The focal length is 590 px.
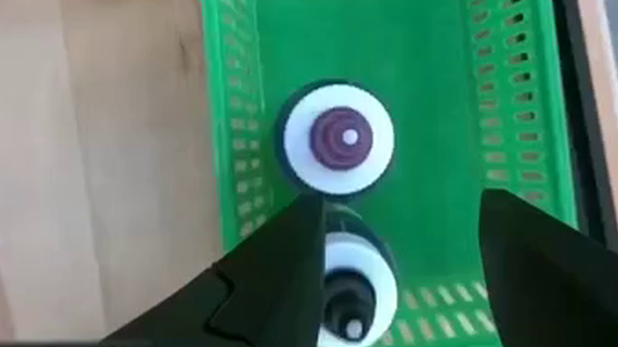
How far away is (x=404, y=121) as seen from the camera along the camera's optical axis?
0.788 feet

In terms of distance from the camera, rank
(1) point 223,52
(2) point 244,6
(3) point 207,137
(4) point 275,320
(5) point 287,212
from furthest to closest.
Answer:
(3) point 207,137 > (2) point 244,6 > (1) point 223,52 > (5) point 287,212 > (4) point 275,320

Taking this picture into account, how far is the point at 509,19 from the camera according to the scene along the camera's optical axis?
8.00 inches

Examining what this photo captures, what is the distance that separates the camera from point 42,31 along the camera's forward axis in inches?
9.28

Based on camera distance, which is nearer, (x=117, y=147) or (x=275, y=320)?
(x=275, y=320)

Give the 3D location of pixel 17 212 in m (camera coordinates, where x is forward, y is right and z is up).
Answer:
(0.238, -0.111, -0.014)

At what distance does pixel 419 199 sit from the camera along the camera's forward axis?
24.1 centimetres

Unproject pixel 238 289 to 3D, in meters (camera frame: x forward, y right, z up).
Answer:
(0.071, -0.008, -0.013)

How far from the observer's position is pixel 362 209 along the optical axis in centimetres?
24.1

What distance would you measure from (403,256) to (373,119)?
0.11 metres

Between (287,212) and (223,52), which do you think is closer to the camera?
(287,212)

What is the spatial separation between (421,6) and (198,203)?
0.395 ft

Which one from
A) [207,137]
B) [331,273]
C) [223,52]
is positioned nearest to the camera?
[331,273]

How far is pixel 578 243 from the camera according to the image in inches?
3.11

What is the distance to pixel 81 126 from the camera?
237 millimetres

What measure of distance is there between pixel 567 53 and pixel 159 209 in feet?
0.58

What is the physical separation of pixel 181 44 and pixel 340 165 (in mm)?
125

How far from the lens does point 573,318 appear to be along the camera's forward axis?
70 mm

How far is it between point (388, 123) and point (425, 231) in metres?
0.11

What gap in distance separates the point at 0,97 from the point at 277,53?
10.7 centimetres

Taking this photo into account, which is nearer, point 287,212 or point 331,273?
point 287,212

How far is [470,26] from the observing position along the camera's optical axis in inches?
9.22

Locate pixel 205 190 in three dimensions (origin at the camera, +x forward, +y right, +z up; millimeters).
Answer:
(240, -40, -6)
